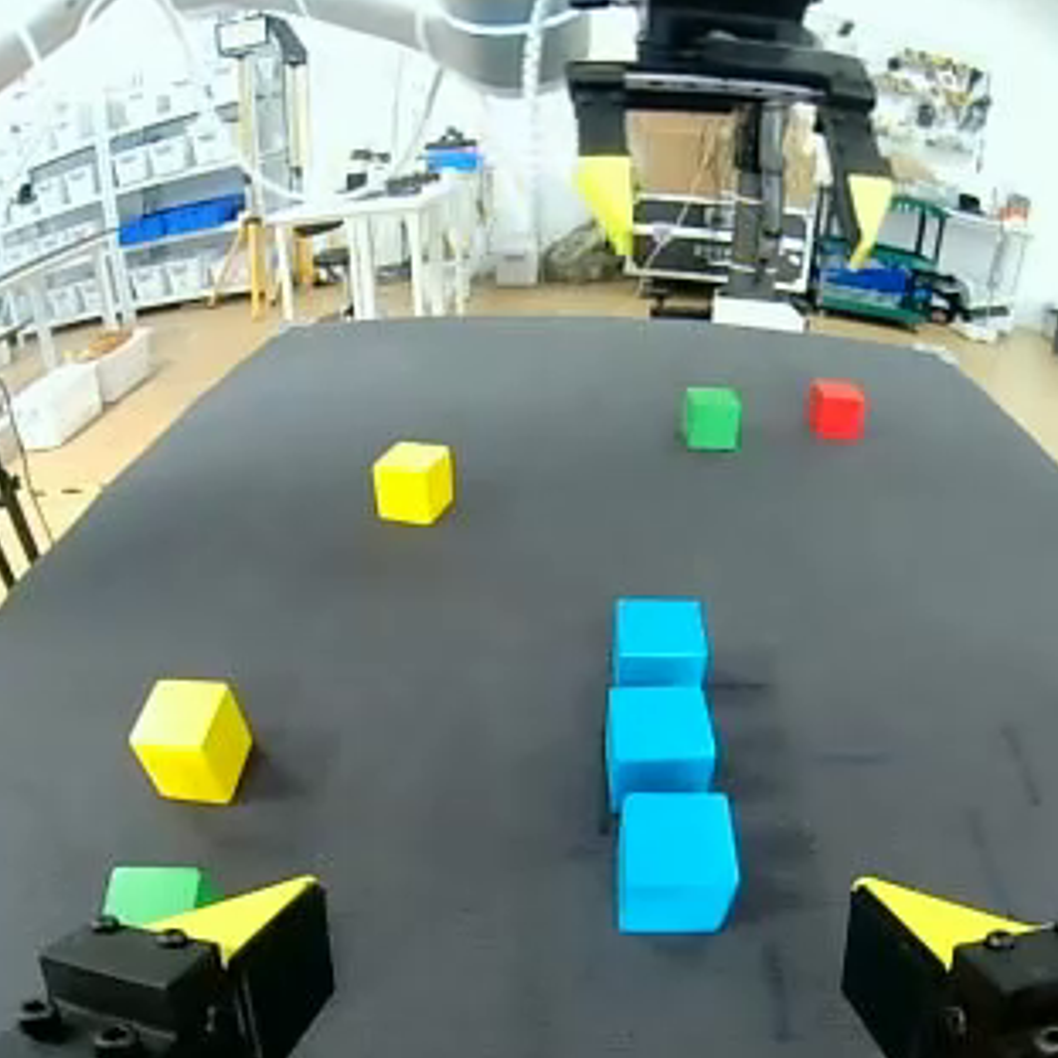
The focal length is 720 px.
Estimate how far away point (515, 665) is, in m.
0.278
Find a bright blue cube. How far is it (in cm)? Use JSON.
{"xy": [678, 875], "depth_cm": 17.9}
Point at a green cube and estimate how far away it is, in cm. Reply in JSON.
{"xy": [709, 406], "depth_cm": 41.6}
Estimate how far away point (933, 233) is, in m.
3.453
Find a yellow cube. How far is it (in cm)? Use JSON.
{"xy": [188, 739], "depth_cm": 19.9}
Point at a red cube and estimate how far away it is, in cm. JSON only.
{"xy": [838, 406], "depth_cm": 44.7}
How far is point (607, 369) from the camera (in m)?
0.529
